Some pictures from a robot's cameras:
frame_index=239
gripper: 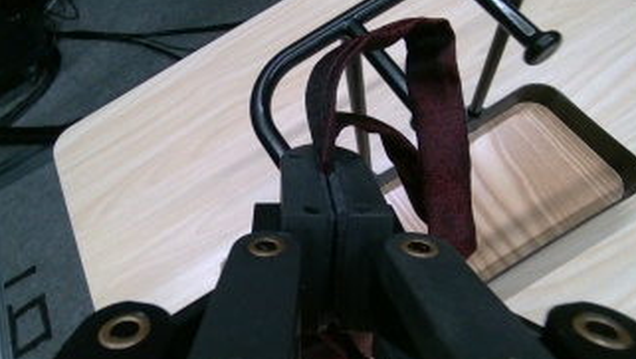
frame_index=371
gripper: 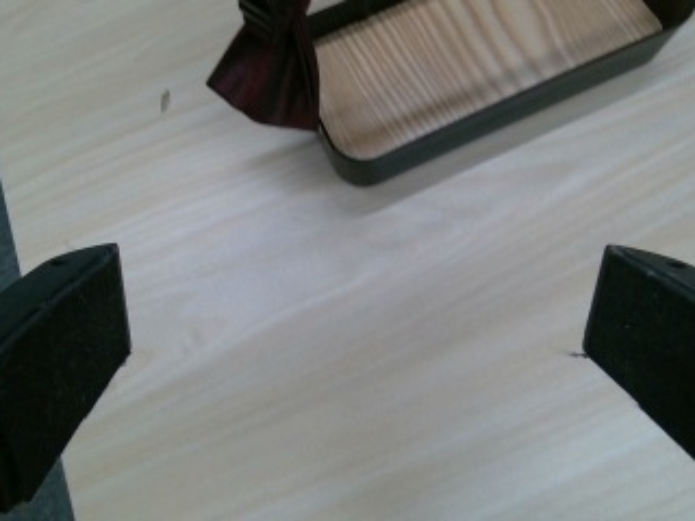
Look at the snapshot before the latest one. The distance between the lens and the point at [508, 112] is 333 mm.
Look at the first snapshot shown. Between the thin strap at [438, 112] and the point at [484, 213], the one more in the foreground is the thin strap at [438, 112].
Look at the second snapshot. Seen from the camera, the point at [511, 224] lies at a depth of 247 mm.
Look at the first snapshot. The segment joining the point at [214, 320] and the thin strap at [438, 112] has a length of 93 mm.
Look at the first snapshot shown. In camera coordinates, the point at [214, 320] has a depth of 58 mm.
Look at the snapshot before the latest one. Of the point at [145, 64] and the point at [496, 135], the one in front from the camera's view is the point at [496, 135].
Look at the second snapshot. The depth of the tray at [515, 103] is 243 mm.
